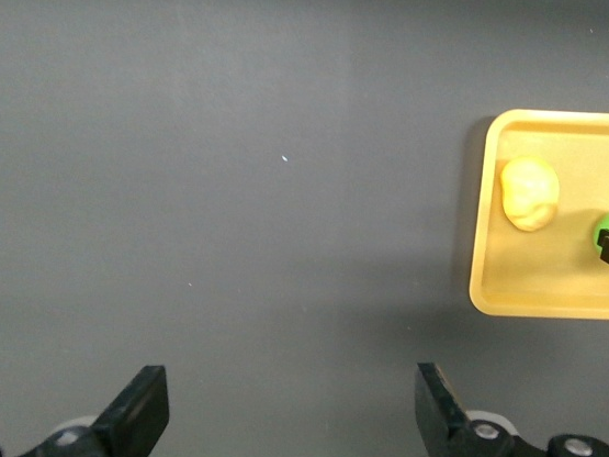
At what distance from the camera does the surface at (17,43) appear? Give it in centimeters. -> approximately 53.9 centimeters
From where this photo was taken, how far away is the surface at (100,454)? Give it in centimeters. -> approximately 9.9 centimeters
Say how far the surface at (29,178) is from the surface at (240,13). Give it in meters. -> approximately 0.350 meters
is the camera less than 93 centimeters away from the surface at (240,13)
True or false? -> true
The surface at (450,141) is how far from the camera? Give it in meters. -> approximately 0.543 meters
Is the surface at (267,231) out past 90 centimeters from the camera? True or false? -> false
